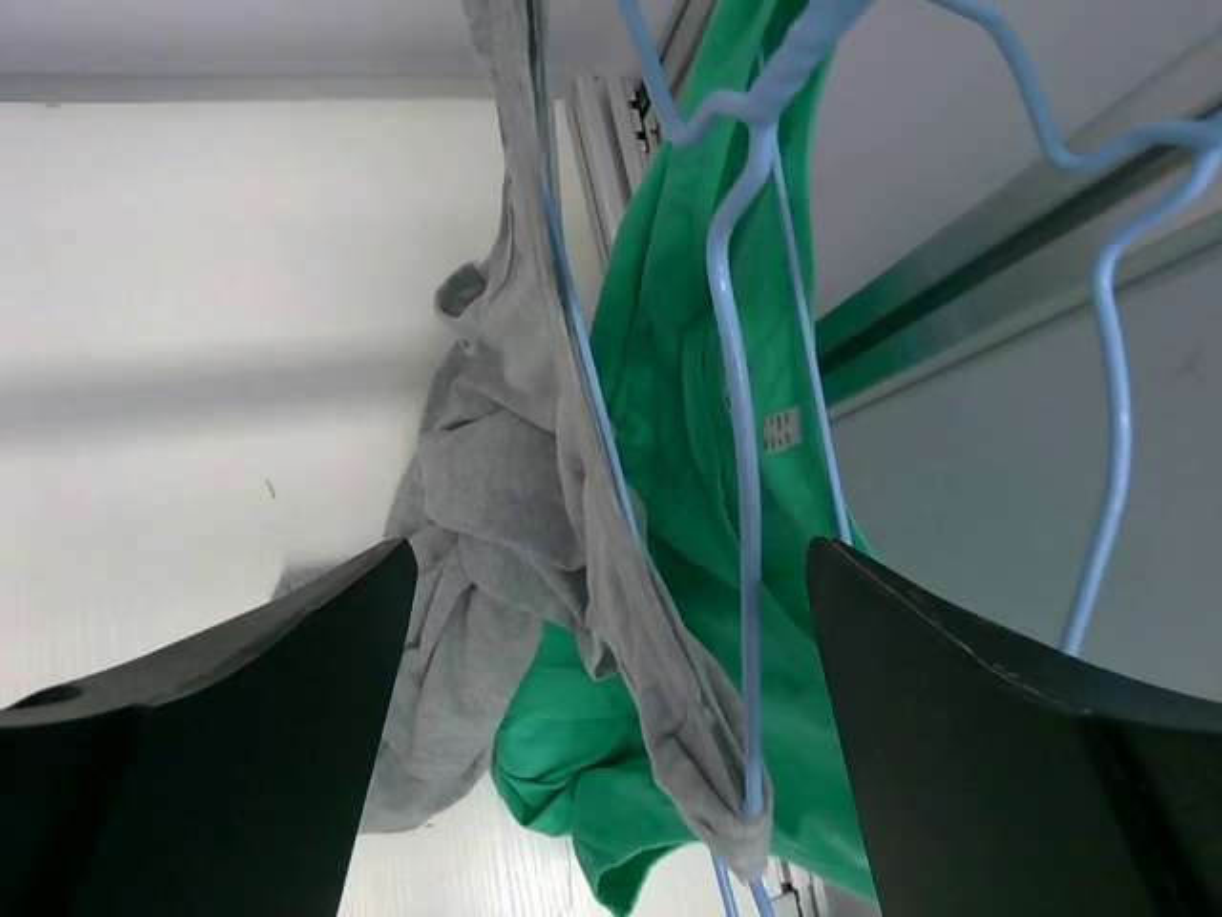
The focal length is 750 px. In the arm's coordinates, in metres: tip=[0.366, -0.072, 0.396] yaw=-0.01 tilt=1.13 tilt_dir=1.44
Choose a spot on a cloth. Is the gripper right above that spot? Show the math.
Cloth: pixel (506, 511)
Where the gripper would land: (477, 614)
Gap right in the image ≈ 0.010 m
Gap up in the image ≈ 0.056 m
Image right, in the arm's axes = (cos(yaw), sin(yaw)) = (cos(-0.01), sin(-0.01)) = (1.000, -0.010)
Image up, in the arm's axes = (-sin(yaw), cos(yaw)) = (0.010, 1.000)
Move = gap right × image right + gap up × image up = 0.010 × (1.000, -0.010) + 0.056 × (0.010, 1.000) = (0.011, 0.056) m
New position = tip + move = (0.366, -0.072) + (0.011, 0.056) = (0.377, -0.016) m
Distance to move = √(0.011² + 0.056²) = 0.057 m
Lined up (within 0.02 m)? 0.057 ≥ 0.02, so no
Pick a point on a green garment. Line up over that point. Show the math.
Green garment: pixel (569, 765)
Where the gripper would land: (477, 614)
Gap right in the image ≈ 0.064 m
Gap up in the image ≈ -0.092 m
Image right, in the arm's axes = (cos(yaw), sin(yaw)) = (cos(-0.01), sin(-0.01)) = (1.000, -0.010)
Image up, in the arm's axes = (-sin(yaw), cos(yaw)) = (0.010, 1.000)
Move = gap right × image right + gap up × image up = 0.064 × (1.000, -0.010) + (-0.092) × (0.010, 1.000) = (0.063, -0.093) m
New position = tip + move = (0.366, -0.072) + (0.063, -0.093) = (0.429, -0.165) m
Distance to move = √(0.063² + (-0.093)²) = 0.112 m
Lined up already (within 0.02 m)? 0.112 ≥ 0.02, so no
